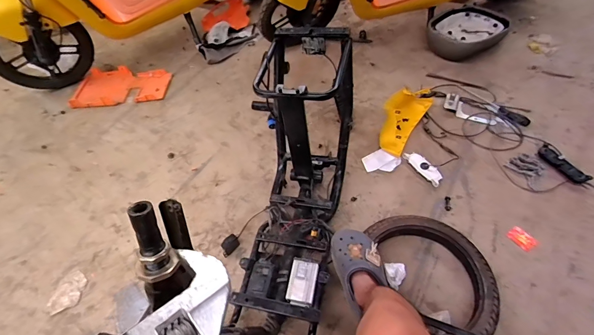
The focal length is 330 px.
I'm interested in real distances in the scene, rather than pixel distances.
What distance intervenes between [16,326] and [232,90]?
1.043 meters

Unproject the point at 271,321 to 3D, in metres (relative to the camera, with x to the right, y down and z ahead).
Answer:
(-0.062, 0.367, 0.781)

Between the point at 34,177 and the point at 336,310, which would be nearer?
the point at 336,310

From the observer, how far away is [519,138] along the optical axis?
1223 millimetres

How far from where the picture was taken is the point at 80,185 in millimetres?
1164

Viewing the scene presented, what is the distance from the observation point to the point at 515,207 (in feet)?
3.326

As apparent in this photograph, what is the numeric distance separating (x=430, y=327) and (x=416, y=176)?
0.478 m

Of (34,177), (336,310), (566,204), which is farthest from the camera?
(34,177)

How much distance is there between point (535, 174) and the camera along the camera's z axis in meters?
1.108

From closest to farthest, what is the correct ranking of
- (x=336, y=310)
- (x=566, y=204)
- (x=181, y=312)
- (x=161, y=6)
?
(x=181, y=312), (x=336, y=310), (x=566, y=204), (x=161, y=6)

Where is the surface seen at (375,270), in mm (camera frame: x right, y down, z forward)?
(186, 245, 779)

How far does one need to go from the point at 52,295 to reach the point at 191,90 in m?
0.900

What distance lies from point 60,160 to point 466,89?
1.647 m

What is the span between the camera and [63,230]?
1052 millimetres

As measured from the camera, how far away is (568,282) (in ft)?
2.878

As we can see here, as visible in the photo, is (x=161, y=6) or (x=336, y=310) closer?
(x=336, y=310)

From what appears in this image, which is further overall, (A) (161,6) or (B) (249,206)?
(A) (161,6)

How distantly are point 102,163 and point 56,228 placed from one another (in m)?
0.270

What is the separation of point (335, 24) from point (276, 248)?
123.9 cm

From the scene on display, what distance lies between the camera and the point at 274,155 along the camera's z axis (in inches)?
46.22

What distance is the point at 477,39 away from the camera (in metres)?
1.534

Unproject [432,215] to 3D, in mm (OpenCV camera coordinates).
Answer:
(425, 151, 1032)

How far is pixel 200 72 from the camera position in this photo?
1525 millimetres
